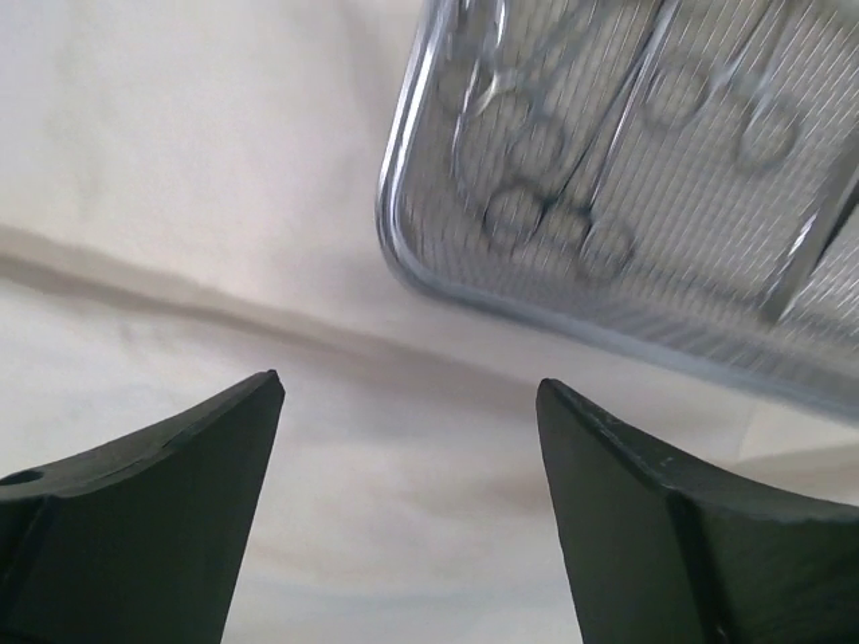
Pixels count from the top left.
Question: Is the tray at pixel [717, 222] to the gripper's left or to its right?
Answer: My answer: right.

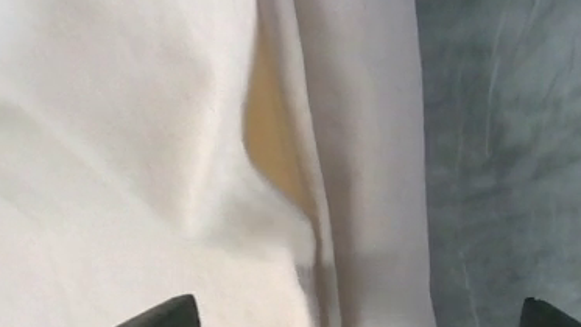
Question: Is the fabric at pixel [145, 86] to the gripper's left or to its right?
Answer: My answer: left.

